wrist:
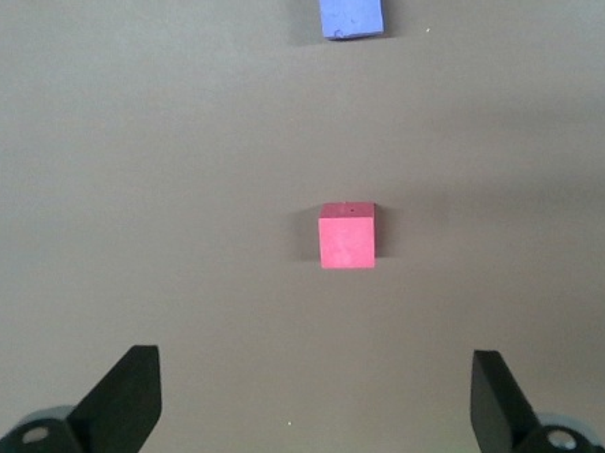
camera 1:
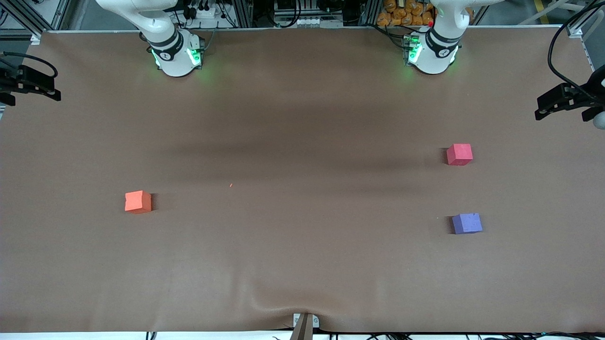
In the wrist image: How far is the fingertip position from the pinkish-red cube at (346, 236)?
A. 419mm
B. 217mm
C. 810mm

A.

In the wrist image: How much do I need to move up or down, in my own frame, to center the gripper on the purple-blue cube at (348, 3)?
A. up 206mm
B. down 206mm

A.

